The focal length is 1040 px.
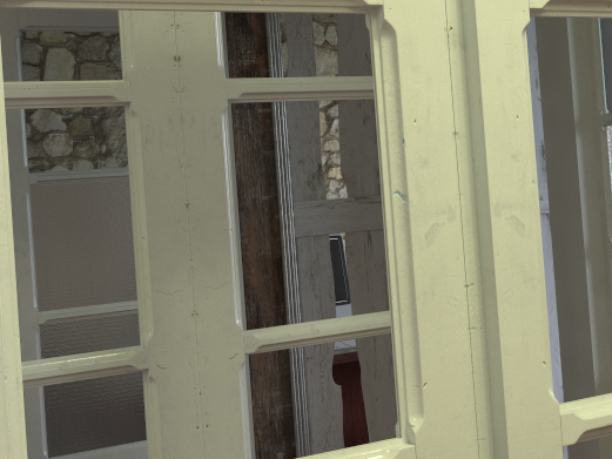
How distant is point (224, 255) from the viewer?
1790 mm

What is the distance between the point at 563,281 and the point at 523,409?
2678 millimetres

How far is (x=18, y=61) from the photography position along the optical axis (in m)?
3.13

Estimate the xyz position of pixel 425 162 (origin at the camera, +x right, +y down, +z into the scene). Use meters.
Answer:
(0.11, -0.06, 0.96)

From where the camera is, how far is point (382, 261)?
3.64 metres

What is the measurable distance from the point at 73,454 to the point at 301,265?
0.92 meters

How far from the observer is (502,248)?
1.00 metres

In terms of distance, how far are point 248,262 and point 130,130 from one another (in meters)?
1.72

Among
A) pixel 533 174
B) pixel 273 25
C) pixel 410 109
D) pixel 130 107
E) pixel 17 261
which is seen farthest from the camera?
pixel 273 25

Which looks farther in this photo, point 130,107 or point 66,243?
point 66,243

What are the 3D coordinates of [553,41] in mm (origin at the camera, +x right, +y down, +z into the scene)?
(858, -650, 3519)

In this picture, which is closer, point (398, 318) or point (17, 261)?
point (398, 318)

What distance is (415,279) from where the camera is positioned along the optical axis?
0.96 metres

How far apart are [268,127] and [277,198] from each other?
240mm

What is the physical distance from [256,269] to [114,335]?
1.63ft

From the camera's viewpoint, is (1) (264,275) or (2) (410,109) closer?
(2) (410,109)

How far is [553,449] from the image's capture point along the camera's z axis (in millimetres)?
1022

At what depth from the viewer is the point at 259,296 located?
3451mm

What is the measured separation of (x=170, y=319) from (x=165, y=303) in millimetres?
29

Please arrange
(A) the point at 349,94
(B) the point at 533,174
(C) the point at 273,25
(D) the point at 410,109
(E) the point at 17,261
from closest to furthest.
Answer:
1. (D) the point at 410,109
2. (B) the point at 533,174
3. (A) the point at 349,94
4. (E) the point at 17,261
5. (C) the point at 273,25

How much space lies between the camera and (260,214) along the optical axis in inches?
136

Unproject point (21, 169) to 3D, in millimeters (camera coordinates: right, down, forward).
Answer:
(-831, -179, 3133)

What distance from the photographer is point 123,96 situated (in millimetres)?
1718
